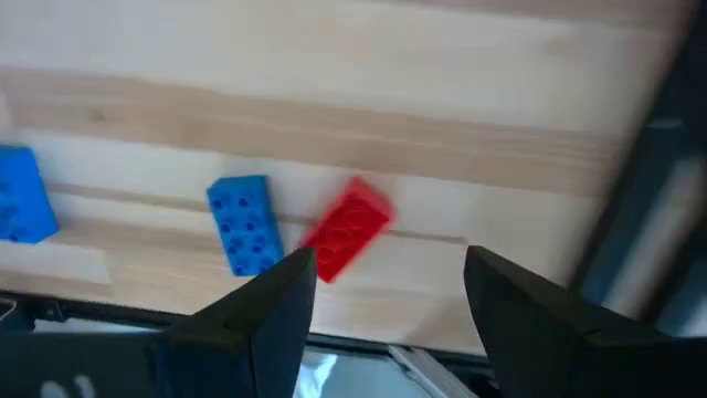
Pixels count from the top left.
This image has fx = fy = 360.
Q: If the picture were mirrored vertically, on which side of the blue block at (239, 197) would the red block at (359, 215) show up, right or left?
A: right
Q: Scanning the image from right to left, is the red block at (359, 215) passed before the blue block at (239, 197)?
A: yes
